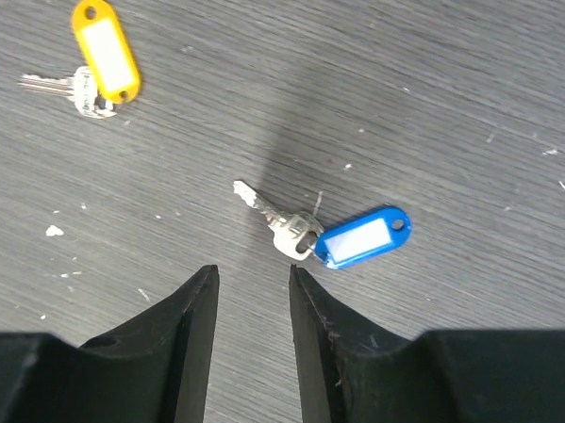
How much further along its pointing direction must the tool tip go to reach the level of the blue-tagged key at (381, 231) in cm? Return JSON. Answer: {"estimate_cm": 3.2}
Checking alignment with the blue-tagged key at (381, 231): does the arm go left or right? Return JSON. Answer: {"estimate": "right"}
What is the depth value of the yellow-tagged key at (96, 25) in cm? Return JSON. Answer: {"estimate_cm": 17.1}
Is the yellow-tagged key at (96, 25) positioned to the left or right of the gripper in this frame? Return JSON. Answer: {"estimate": "left"}
